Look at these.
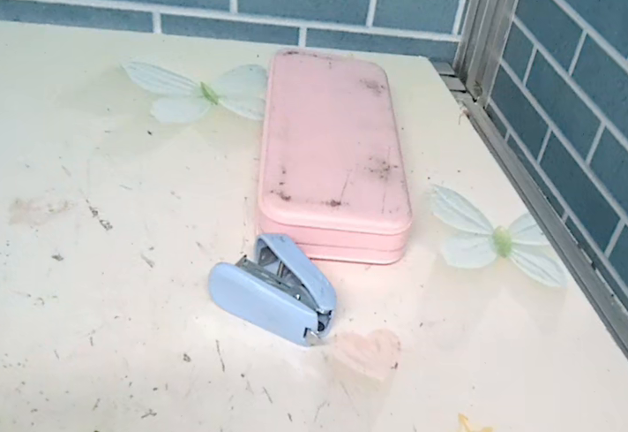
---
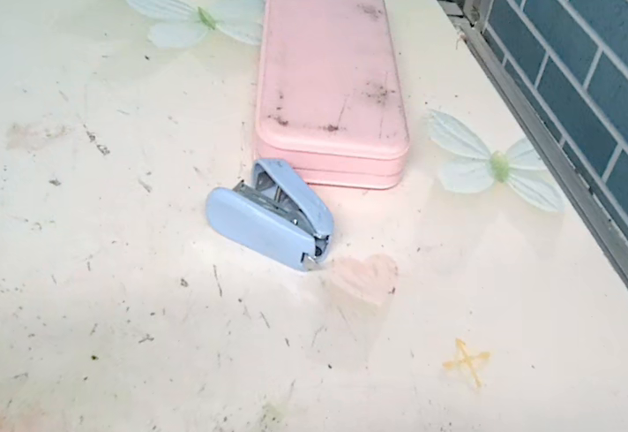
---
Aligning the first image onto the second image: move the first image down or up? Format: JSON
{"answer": "up"}
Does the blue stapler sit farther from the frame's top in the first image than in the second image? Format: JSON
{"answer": "yes"}
